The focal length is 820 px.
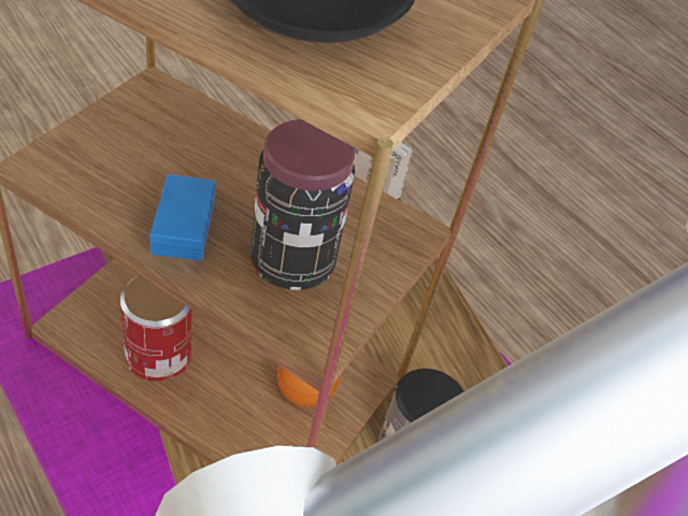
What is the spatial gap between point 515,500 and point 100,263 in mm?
781

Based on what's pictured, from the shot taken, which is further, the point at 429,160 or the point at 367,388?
the point at 429,160

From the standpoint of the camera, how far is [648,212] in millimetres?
2560

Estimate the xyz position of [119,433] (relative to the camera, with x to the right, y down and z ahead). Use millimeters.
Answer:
(-241, 189, 870)

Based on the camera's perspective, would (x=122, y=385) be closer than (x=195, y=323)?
Yes

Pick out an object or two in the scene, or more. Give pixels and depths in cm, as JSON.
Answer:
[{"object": "can", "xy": [155, 331], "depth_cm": 82.9}, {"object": "block", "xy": [183, 217], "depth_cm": 69.9}, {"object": "jar", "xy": [300, 204], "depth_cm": 61.6}]

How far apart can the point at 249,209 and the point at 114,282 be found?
0.310 metres

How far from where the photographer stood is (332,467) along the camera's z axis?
1.302 feet

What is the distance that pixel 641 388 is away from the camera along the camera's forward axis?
34.2cm

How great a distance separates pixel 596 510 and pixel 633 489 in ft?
0.375

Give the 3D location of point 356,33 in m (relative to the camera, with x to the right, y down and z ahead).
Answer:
(0.007, -0.131, 0.480)

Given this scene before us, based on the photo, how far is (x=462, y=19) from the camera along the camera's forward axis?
554 mm

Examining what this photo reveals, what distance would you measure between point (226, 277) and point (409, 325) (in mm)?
384

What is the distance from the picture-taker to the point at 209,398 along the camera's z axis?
899 millimetres

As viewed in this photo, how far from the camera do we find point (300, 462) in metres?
0.377

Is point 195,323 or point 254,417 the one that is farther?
point 195,323

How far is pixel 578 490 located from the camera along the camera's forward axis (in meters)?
0.345

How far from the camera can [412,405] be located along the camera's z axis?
0.819m
